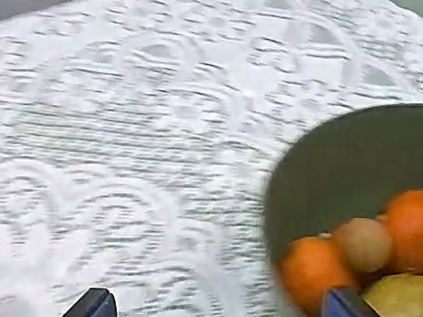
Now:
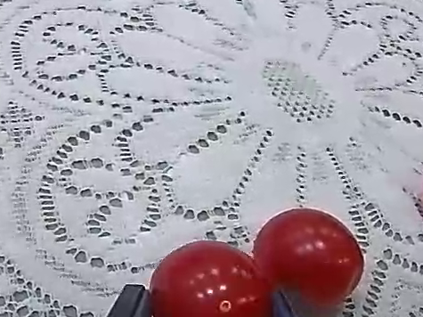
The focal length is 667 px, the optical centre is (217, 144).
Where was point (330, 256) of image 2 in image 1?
out of view
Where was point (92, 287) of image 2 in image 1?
out of view
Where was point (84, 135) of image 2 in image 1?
out of view
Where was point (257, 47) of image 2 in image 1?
out of view
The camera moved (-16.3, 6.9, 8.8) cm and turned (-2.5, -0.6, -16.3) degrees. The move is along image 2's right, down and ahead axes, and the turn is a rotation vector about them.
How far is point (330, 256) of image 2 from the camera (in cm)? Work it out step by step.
Same point in image 1: out of view, so can't triangulate
Estimated depth ≈ 18.4 cm
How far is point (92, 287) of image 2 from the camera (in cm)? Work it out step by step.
Same point in image 1: out of view, so can't triangulate
Estimated depth ≈ 18.5 cm
